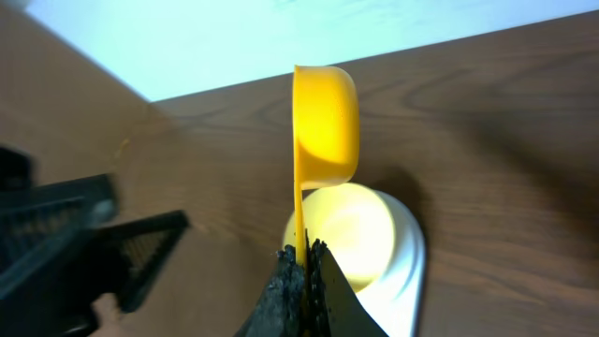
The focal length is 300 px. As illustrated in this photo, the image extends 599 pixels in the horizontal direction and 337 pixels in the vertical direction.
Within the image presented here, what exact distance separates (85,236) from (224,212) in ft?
1.31

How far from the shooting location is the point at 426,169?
377 millimetres

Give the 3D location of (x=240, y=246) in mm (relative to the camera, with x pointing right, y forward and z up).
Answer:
(-88, 474, -125)

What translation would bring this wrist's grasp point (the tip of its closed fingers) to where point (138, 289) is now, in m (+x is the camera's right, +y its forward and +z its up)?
(-0.112, 0.120, -0.053)

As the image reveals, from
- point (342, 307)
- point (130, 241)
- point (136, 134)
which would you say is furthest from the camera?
point (136, 134)

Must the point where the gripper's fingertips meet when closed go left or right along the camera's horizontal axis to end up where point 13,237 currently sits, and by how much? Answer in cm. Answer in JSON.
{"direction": "left", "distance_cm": 12.7}

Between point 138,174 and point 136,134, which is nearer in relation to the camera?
point 138,174

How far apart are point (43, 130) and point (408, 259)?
33.97 inches

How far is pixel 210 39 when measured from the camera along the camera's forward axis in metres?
0.61

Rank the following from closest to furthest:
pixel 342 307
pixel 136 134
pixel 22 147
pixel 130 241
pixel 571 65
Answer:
pixel 342 307
pixel 130 241
pixel 571 65
pixel 22 147
pixel 136 134

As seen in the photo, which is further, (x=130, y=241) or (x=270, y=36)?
(x=270, y=36)

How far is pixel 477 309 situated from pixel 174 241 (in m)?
0.28

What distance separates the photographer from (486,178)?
0.34 metres

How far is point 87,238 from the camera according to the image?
0.444ft

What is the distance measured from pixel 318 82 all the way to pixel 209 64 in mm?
627

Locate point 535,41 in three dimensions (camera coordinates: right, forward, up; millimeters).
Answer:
(305, 383, 160)

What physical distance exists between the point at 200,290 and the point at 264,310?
1.511 feet

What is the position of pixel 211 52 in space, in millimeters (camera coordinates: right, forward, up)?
(-181, 641, 241)

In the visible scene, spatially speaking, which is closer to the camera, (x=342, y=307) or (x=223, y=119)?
(x=342, y=307)

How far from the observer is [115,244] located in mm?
223

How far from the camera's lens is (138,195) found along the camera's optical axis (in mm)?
714

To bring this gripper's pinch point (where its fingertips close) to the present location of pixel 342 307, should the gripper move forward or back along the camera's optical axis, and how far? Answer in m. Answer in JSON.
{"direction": "back", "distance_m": 0.032}

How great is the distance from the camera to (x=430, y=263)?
0.32m

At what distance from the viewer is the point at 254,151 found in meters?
0.57

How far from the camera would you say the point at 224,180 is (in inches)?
22.59

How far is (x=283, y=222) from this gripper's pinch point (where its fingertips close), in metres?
0.36

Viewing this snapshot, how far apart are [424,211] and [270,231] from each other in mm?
221
